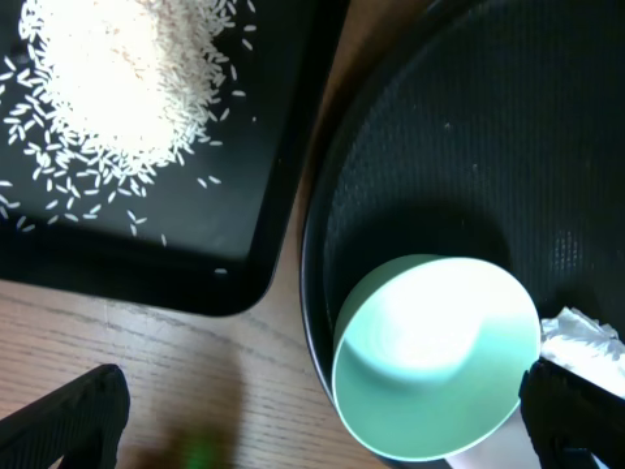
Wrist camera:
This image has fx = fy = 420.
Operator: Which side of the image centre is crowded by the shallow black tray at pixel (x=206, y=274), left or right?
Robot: Left.
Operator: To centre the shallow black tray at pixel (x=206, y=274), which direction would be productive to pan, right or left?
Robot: Left.
